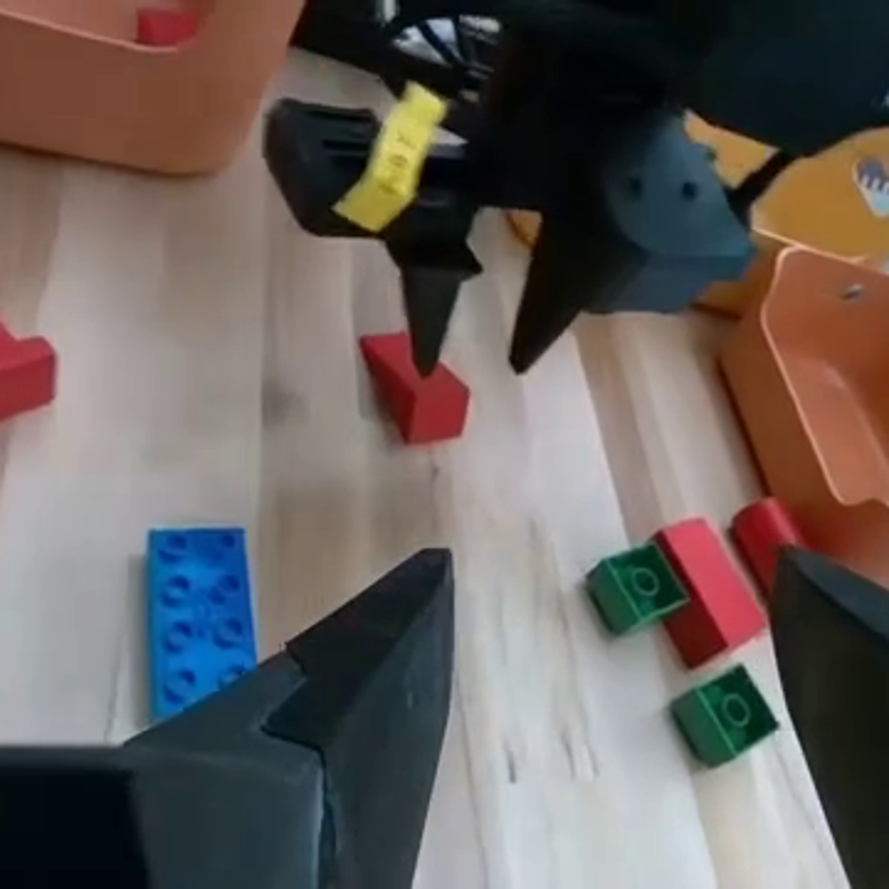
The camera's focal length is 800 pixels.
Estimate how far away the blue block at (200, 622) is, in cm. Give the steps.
Real size ≈ 3.2 cm
Edge pixels: (150, 625), (253, 620)
Size in pixels = √((253 - 150)² + (625 - 620)²) = 103 px
Depth = focal length × real size / size in pixels = 800 × 3.2 / 103 = 24.9 cm
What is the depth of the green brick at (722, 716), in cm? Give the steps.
Real size ≈ 3.2 cm
Edge pixels: (705, 685), (743, 751)
Size in pixels = √((743 - 705)² + (751 - 685)²) = 76 px
Depth = focal length × real size / size in pixels = 800 × 3.2 / 76 = 33.7 cm
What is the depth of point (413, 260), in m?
0.259
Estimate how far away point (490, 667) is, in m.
0.322
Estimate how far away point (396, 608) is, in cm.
8.6
